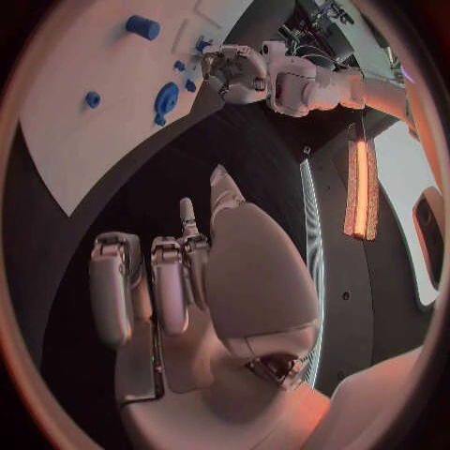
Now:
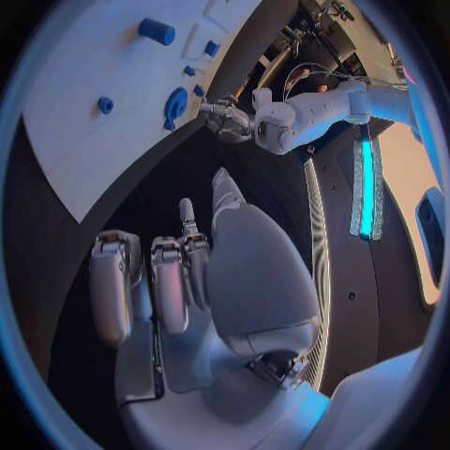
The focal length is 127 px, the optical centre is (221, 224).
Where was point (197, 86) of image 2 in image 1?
[188, 81]
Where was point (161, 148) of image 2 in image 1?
[153, 143]
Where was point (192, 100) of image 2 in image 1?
[184, 96]
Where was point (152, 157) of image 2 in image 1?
[143, 152]
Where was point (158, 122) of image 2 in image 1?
[149, 116]
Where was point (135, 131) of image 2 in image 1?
[124, 125]
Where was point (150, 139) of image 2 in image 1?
[140, 133]
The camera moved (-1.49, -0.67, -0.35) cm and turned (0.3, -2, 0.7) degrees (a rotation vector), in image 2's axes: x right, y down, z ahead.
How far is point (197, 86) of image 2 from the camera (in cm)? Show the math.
Same point in image 1: (188, 81)
Lens distortion: too large to triangulate
Estimated depth ≈ 22.4 cm
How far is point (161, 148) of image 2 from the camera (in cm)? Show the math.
Same point in image 1: (153, 143)
Lens distortion: too large to triangulate
Estimated depth ≈ 30.6 cm
